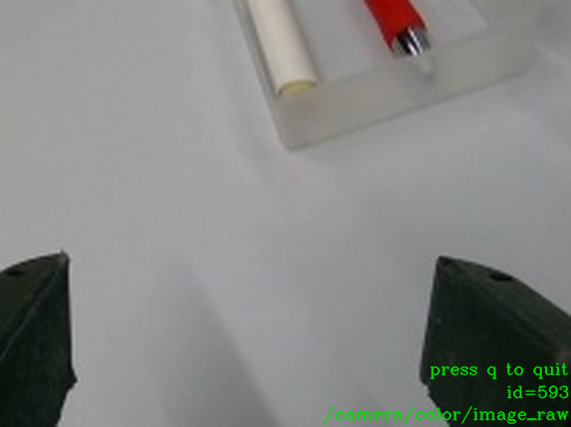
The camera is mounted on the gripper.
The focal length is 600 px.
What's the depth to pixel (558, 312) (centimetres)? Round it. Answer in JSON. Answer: {"estimate_cm": 8}
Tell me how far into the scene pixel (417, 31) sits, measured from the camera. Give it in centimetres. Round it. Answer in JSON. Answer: {"estimate_cm": 18}
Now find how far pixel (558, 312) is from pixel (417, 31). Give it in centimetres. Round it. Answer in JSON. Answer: {"estimate_cm": 12}
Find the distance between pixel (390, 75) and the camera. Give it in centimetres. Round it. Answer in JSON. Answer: {"estimate_cm": 17}
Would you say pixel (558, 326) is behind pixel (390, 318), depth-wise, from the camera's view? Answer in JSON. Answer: {"estimate": false}
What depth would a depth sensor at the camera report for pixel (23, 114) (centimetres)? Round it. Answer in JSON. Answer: {"estimate_cm": 22}
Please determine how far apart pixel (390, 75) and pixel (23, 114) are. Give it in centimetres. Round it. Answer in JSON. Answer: {"estimate_cm": 13}
